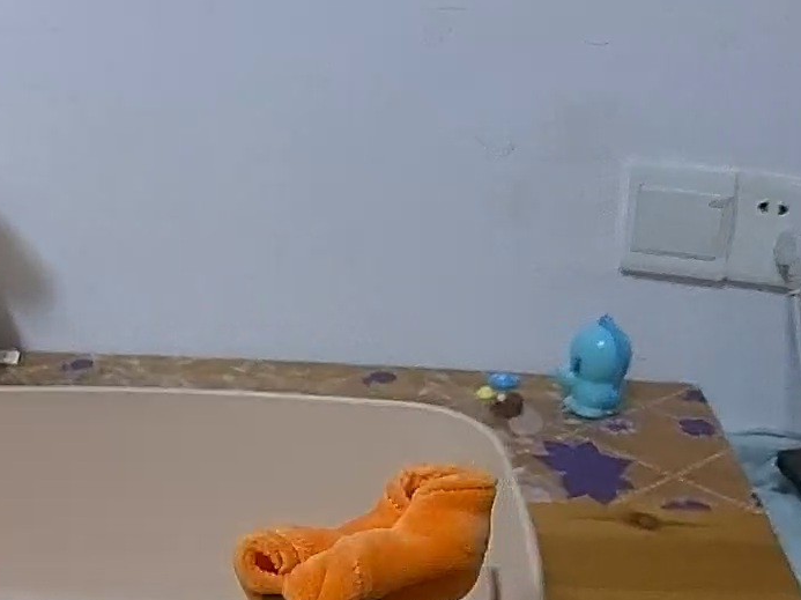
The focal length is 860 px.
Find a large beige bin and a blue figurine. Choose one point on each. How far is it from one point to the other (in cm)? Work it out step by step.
Large beige bin: pixel (60, 530), depth ≈ 38.3 cm
Blue figurine: pixel (600, 347), depth ≈ 57.6 cm
Offset across the image ≈ 32.7 cm
Depth offset = 57.6 - 38.3 = 19.3 cm
Total distance = √(offset across the image² + depth offset²) = √(32.7² + 19.3²) = 38.0 cm
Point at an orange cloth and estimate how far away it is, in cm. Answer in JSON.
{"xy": [336, 571], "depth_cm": 13.1}
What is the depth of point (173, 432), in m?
0.360
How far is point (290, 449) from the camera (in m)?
0.355
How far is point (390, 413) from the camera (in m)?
0.343
